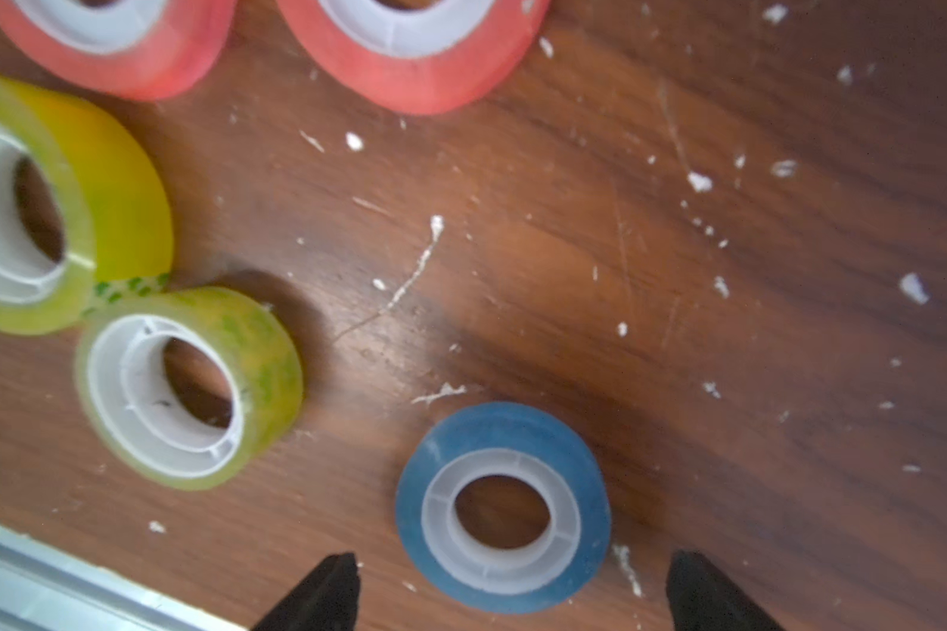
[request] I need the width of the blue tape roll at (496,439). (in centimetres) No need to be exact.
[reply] 5 centimetres
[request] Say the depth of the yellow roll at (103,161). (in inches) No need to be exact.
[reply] 3 inches
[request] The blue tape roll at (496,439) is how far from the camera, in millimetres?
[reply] 97 millimetres
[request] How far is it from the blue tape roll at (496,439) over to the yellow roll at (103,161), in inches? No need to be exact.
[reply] 4 inches
